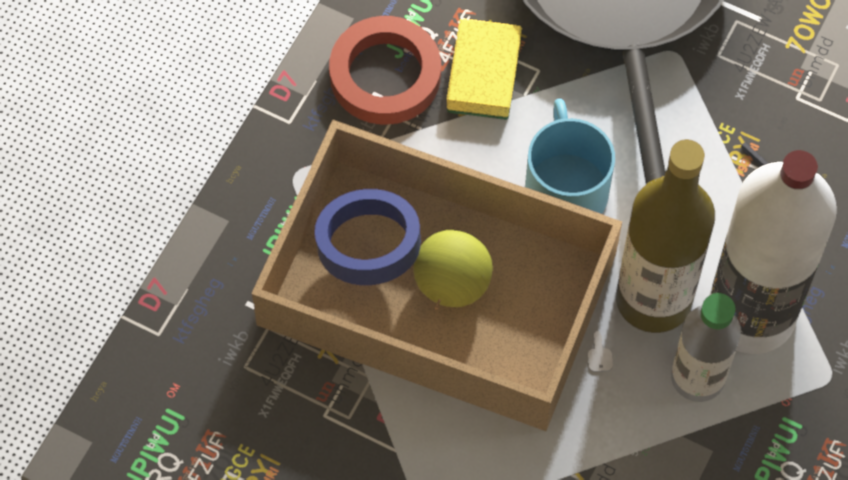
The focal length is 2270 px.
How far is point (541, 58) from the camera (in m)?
2.338
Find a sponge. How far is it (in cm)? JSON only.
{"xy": [484, 69], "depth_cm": 230.3}
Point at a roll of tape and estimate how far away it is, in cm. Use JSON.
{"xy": [362, 207], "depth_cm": 220.2}
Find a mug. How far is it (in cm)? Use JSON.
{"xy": [571, 161], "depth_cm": 228.2}
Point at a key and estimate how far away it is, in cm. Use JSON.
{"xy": [599, 356], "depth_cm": 219.2}
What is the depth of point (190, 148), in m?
3.011
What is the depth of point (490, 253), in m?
2.239
